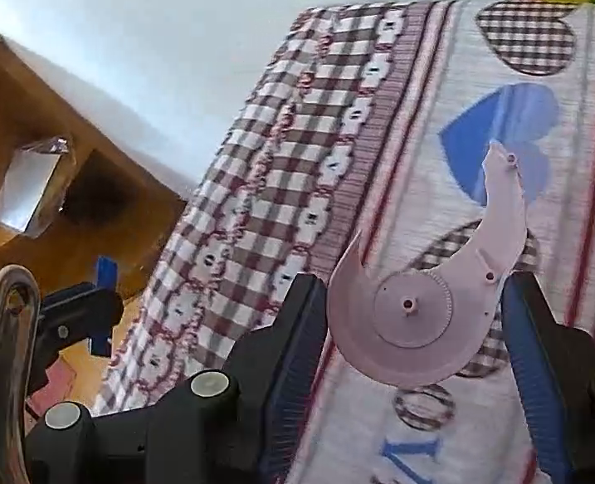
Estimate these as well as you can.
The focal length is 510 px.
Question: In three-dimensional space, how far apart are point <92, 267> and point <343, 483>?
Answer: approx. 146.1 cm

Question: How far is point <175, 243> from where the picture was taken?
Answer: approx. 37.3 cm

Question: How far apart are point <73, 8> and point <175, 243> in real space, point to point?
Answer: approx. 47.3 cm

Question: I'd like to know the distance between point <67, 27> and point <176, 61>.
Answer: approx. 22.9 cm

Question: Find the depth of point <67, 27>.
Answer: approx. 69.6 cm

